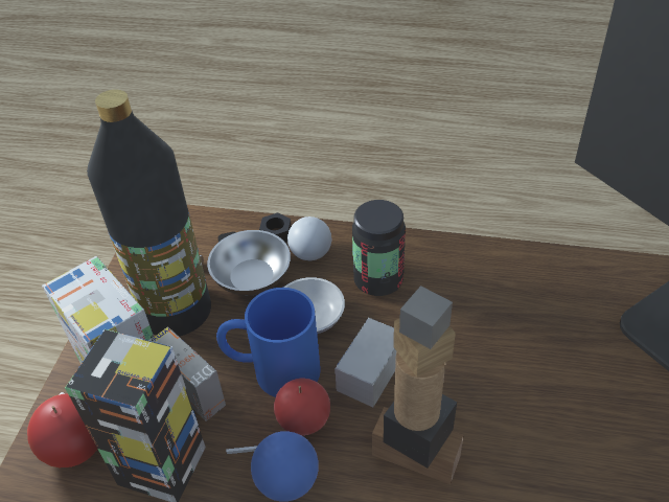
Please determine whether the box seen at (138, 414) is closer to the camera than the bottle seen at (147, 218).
yes
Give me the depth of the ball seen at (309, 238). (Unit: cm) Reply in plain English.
The depth is 93.3cm.
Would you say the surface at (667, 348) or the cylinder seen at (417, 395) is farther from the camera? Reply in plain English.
The surface at (667, 348) is more distant.
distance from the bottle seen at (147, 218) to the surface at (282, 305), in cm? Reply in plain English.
Roughly 17.5cm.
